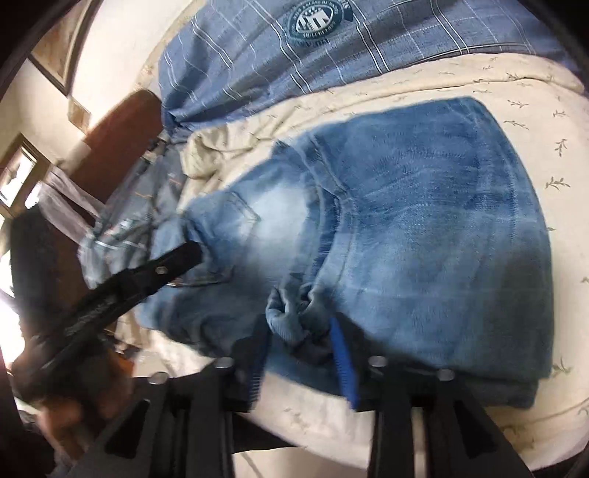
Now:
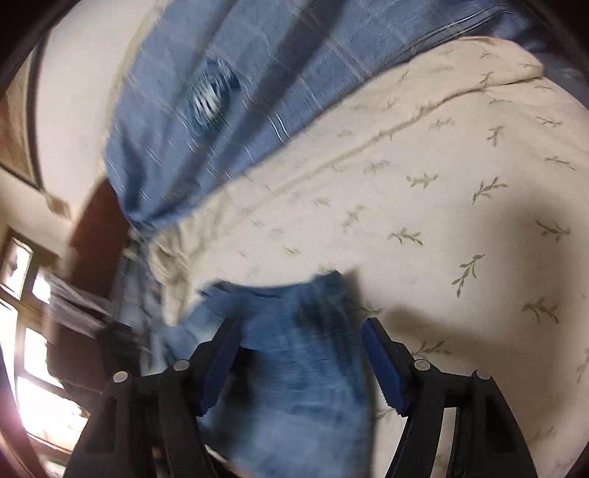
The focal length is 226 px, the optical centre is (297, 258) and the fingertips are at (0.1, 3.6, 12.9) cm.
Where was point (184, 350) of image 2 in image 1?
[218, 217]
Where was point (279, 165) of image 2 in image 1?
[375, 83]
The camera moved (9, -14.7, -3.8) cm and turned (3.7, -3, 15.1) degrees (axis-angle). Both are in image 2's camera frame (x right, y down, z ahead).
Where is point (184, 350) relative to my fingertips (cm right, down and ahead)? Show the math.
In image 1: (218, 217)
Lens distortion: too large to triangulate
Depth ≈ 28.7 cm
Right of the camera ≈ -16.8 cm
Down from the camera ≈ 13.8 cm
From the fingertips = (right, down, depth) - fingertips = (-16.8, 13.8, 28.7) - (0.1, 3.6, 12.9) = (-16.9, 10.2, 15.8) cm
Between the fingers? no
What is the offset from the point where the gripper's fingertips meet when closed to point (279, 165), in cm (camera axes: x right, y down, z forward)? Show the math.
In image 1: (375, 83)
Lens distortion: too large to triangulate
Depth ≈ 31.3 cm
Right of the camera ≈ -2.6 cm
Down from the camera ≈ -13.7 cm
From the fingertips = (right, down, depth) - fingertips = (-2.6, -13.7, 31.3) - (0.1, 3.6, 12.9) = (-2.7, -17.3, 18.4) cm
Between the fingers? no
